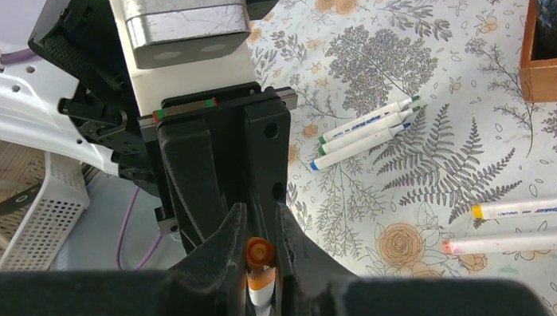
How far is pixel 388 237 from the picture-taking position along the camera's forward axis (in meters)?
0.315

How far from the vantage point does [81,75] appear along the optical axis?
0.691ft

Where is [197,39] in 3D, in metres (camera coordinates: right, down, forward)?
(-0.028, -0.041, 0.119)

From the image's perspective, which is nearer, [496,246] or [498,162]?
[496,246]

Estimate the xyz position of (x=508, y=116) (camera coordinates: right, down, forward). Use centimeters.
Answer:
(19.2, -3.4, 29.6)

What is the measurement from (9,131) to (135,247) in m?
0.285

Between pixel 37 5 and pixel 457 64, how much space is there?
59.2 cm

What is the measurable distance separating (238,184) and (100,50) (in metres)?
0.107

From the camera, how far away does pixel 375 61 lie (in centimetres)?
40.5

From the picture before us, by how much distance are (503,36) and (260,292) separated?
323mm

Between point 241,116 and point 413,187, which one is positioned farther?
point 413,187

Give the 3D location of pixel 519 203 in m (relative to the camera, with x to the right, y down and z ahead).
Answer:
(0.177, 0.034, 0.259)

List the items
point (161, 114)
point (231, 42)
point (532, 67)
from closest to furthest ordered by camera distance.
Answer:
point (231, 42)
point (161, 114)
point (532, 67)

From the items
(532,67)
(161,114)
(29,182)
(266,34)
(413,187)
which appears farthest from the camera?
(29,182)

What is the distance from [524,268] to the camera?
0.249 m

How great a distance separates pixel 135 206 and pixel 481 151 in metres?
0.530

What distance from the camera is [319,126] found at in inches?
16.44

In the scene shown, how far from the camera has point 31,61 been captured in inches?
10.61

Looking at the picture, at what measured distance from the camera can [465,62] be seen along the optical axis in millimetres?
338

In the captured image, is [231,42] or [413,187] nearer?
[231,42]

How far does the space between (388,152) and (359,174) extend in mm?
36

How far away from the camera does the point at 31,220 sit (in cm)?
63.1

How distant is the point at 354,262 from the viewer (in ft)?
1.063
